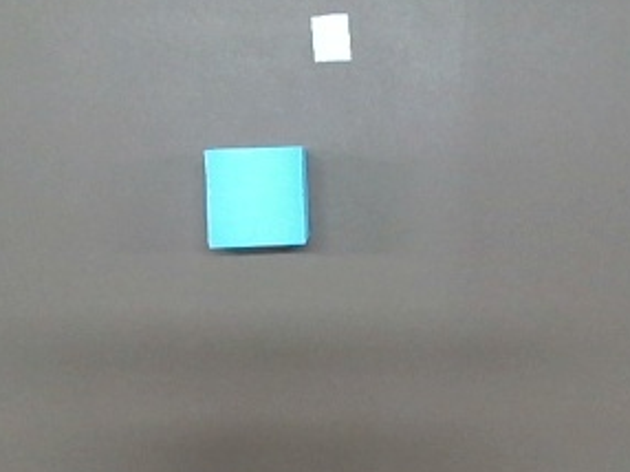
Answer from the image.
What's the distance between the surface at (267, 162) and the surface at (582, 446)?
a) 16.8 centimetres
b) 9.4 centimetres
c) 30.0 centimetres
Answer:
c
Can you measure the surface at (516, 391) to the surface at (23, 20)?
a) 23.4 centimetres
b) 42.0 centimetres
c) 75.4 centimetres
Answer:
b
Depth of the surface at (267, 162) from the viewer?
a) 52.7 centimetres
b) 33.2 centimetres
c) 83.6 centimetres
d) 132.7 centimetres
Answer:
a
